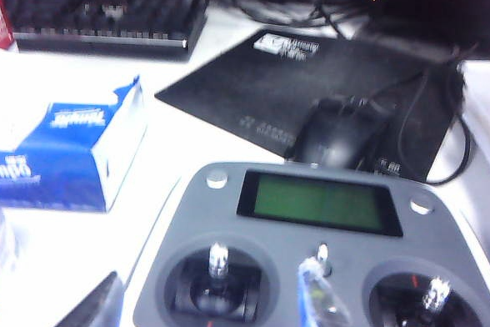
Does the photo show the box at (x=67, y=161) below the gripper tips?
No
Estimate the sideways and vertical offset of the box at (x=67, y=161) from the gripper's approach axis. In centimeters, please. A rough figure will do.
Left by 10 cm; down by 5 cm
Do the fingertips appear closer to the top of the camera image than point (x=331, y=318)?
Yes
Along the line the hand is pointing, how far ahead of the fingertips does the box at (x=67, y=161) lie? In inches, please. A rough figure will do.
Approximately 5 in
